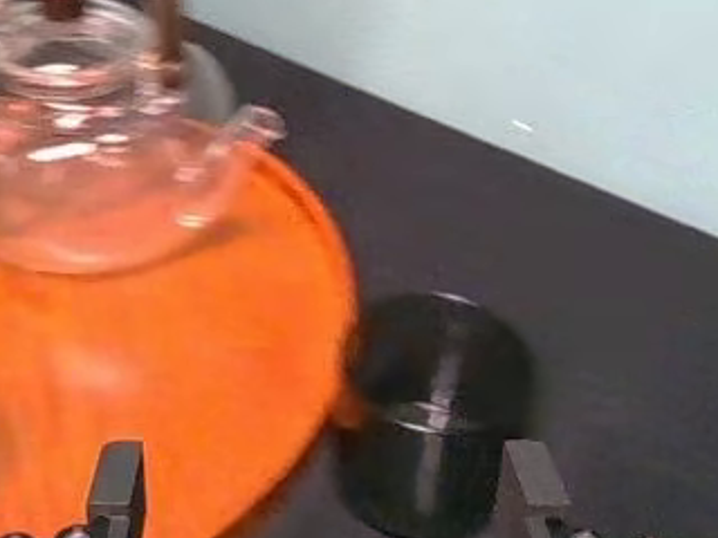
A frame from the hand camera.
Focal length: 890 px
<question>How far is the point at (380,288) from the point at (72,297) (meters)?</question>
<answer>Around 0.141 m.</answer>
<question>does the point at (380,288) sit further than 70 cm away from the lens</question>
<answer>No</answer>
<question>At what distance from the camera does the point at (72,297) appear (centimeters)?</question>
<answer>The point at (72,297) sits about 39.4 cm away.</answer>
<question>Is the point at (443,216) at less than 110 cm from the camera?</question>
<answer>Yes</answer>
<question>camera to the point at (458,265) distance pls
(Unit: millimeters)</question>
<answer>The camera is 434 mm from the point at (458,265).</answer>
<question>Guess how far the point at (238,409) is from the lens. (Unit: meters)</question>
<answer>0.349 m from the camera.</answer>
